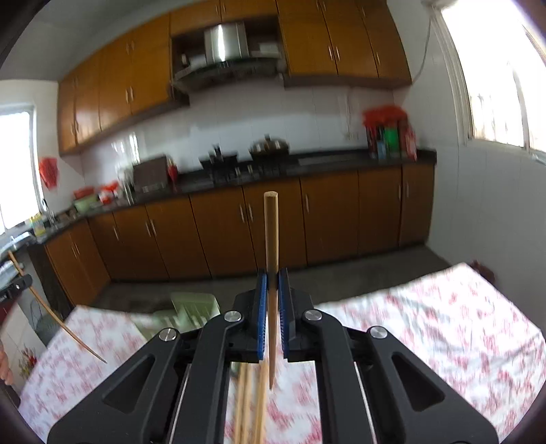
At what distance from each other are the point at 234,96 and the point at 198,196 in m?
0.958

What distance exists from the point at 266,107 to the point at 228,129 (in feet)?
1.209

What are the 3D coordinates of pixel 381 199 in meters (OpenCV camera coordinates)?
(0.767, -0.154, 1.345)

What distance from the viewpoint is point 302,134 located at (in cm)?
169.3

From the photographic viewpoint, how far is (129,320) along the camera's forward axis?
0.391m

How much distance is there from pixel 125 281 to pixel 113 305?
0.342 meters

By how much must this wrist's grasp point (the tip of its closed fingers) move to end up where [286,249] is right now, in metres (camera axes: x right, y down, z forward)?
(0.092, 0.155, 1.325)

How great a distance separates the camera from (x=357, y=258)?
1.560 metres

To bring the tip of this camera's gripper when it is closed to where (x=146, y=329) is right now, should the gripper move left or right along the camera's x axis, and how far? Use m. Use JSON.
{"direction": "left", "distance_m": 0.176}

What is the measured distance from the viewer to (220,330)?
0.225 ft

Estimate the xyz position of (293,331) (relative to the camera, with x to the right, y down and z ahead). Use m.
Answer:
(0.008, 0.041, 0.072)

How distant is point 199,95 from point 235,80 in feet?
1.171

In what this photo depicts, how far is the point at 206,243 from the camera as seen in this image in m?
1.413

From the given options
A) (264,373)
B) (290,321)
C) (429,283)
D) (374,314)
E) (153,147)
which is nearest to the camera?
(290,321)

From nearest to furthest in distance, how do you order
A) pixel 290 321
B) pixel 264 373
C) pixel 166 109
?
pixel 290 321
pixel 264 373
pixel 166 109

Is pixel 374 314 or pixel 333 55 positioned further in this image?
pixel 333 55

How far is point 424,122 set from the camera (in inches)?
48.78

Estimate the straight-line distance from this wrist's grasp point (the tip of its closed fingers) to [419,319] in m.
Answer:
0.373

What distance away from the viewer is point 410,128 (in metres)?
1.342

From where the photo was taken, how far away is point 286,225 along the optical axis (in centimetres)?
139.0

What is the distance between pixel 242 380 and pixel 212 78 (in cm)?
173.4

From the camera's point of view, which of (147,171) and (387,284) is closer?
(387,284)

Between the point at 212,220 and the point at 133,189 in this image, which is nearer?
the point at 212,220

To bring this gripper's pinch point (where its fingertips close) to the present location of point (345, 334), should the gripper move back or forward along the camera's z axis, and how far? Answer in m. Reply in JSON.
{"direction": "back", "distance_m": 0.062}

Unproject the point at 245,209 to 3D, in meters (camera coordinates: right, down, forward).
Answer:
(-0.173, -0.081, 1.340)

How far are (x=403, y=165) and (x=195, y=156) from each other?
169.6 cm

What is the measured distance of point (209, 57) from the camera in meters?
1.180
